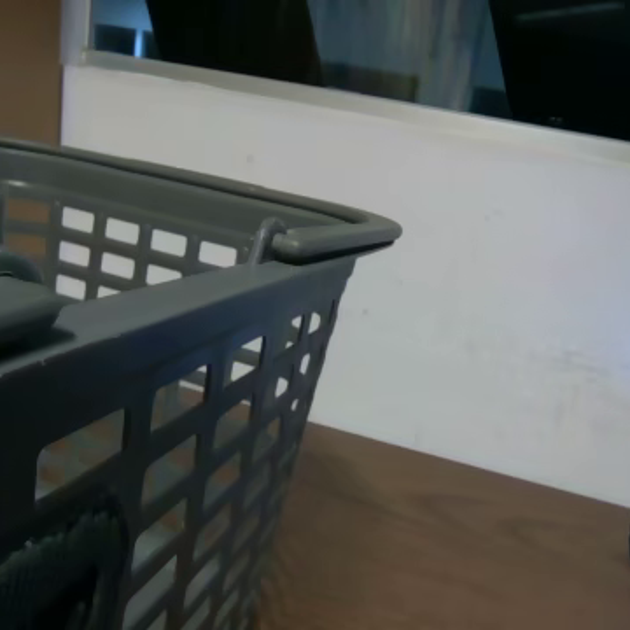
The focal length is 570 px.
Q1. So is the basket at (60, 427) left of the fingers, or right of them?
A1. Going by the photo, left.

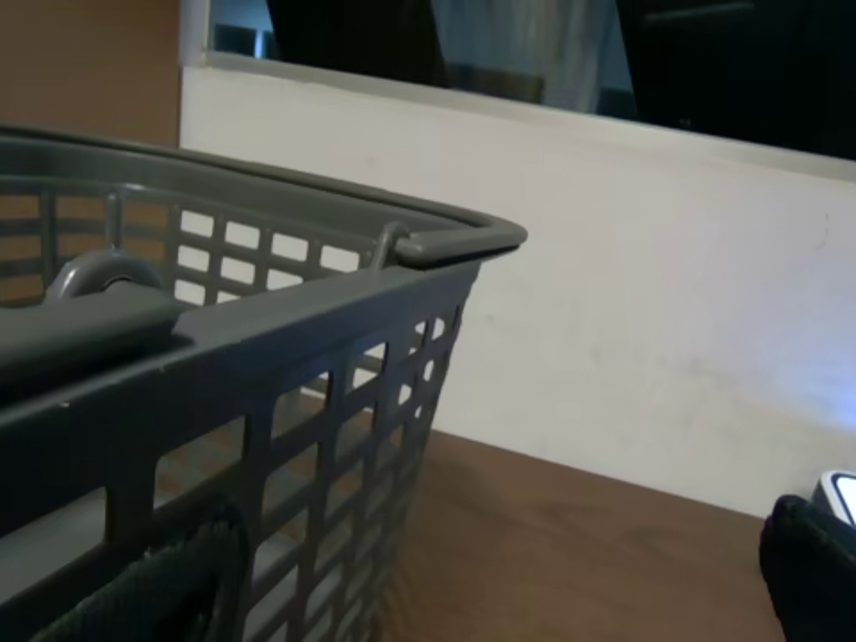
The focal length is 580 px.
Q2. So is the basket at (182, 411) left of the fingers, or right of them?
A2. Going by the photo, left.

